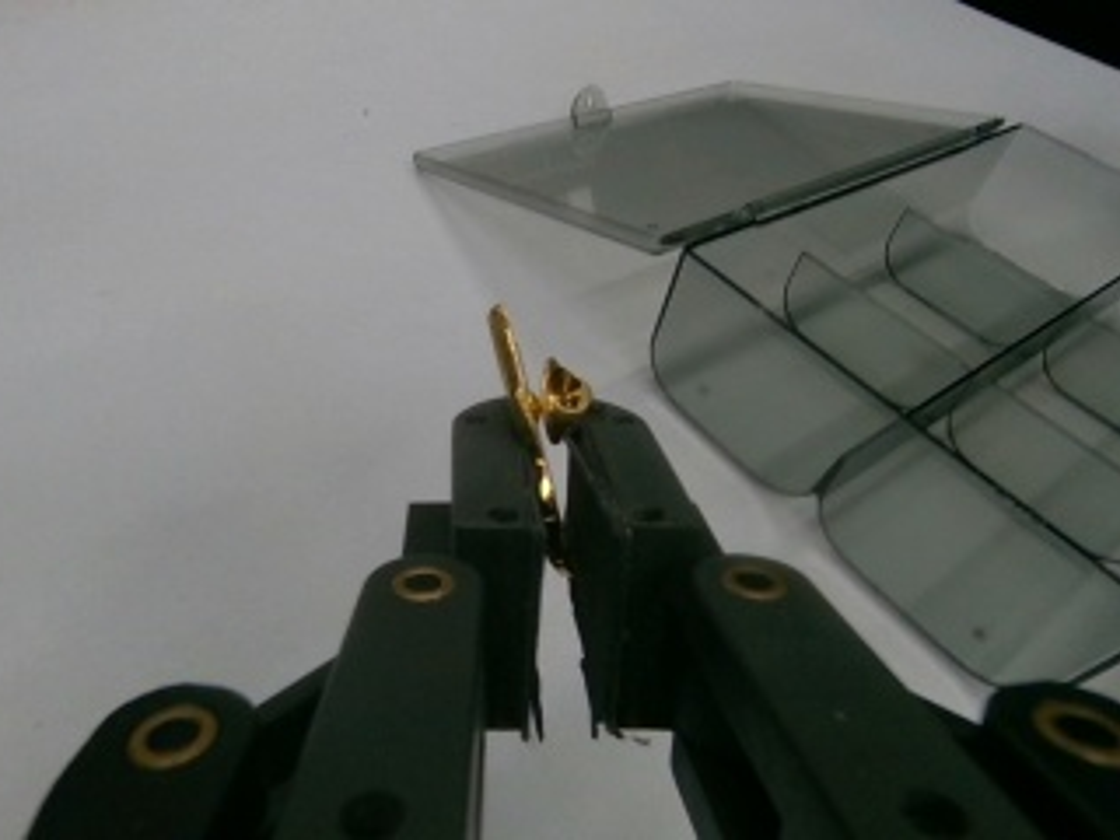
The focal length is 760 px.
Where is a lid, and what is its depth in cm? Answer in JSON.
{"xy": [663, 169], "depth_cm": 30.7}
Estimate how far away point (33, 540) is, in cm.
16.5
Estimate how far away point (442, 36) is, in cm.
36.9
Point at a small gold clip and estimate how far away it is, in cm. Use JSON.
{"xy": [551, 411], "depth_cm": 10.7}
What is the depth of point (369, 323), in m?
0.224
